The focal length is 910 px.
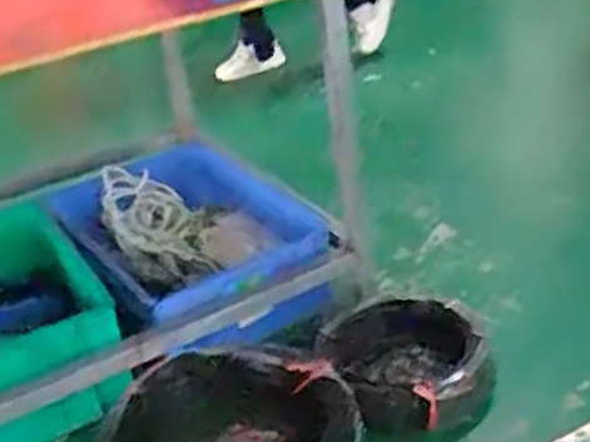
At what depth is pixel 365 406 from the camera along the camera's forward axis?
1.602 meters

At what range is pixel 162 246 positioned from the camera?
208.8cm

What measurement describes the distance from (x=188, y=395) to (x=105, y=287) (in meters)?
0.276

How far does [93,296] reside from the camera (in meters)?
1.908

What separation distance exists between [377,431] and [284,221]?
24.22 inches

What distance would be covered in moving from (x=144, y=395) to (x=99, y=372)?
0.135 m

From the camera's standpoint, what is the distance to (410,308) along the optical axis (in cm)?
182.2

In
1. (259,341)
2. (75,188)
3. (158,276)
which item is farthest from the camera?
(75,188)

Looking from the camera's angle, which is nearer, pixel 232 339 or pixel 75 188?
pixel 232 339

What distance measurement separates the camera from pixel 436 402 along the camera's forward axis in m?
1.569

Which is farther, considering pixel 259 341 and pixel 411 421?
pixel 259 341

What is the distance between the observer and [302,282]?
1907 mm

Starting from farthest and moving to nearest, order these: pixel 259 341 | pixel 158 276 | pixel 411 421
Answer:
pixel 158 276 > pixel 259 341 > pixel 411 421

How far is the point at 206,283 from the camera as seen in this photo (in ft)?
6.518

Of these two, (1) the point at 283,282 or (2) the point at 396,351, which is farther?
(1) the point at 283,282

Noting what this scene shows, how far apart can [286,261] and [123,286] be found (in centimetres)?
35.3

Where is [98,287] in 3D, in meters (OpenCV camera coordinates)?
(-0.386, 0.133, 1.876)

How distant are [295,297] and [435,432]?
0.452m

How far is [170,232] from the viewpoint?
2106 mm

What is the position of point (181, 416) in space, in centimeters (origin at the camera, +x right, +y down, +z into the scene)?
(-21.4, 37.1, 176.0)

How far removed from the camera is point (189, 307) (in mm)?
1927

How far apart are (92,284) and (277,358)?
43.6 centimetres

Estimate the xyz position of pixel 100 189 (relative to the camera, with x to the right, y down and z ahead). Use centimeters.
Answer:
(-46.2, -7.4, 228.5)
